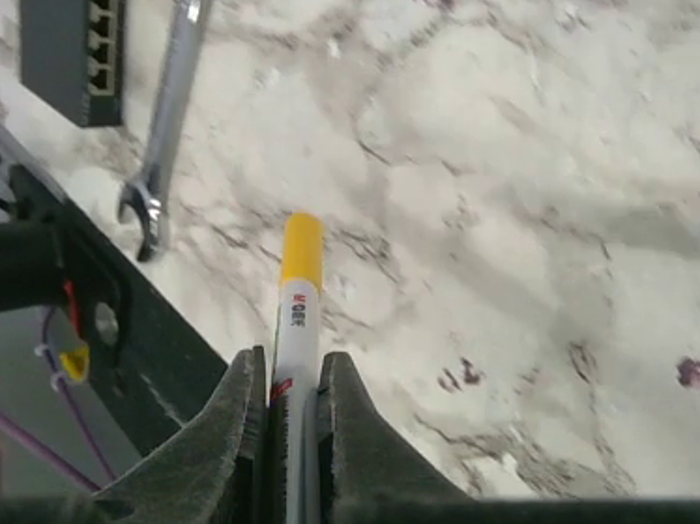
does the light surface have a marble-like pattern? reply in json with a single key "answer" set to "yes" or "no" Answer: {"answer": "yes"}
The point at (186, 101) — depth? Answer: 0.37 m
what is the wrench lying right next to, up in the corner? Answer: a dark box with ports
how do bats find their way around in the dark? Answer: many bats make high-pitched sounds and listen for the echoes.
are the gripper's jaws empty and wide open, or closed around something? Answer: they're closed around a white marker with a yellow end.
